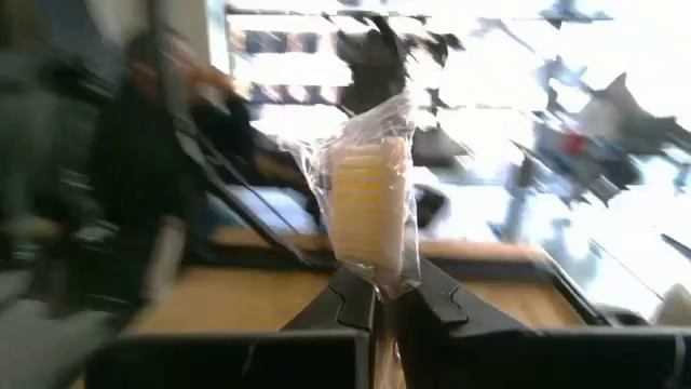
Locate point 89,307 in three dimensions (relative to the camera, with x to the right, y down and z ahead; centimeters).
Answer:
(-85.5, 36.8, 112.1)

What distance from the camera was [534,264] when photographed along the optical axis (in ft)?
2.326

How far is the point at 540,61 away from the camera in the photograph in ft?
10.234

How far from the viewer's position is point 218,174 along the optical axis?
0.661m

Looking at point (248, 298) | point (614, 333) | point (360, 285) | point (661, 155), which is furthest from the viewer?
point (661, 155)

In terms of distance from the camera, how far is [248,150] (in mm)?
1128

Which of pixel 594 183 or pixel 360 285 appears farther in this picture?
pixel 594 183

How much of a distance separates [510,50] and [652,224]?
1899 mm

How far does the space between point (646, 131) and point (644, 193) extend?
755 millimetres

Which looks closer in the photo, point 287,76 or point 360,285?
point 360,285

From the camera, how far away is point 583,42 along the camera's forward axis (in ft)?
9.974

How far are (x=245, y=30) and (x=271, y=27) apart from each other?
22.5 cm

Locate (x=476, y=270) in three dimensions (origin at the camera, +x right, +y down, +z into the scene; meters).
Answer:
(0.249, 0.153, 0.696)

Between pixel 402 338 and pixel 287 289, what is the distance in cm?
59.0

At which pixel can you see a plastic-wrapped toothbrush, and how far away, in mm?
(373, 205), 83 mm

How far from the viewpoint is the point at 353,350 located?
1.34 inches

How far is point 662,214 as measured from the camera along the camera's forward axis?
2834mm

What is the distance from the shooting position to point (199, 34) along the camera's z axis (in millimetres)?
2931
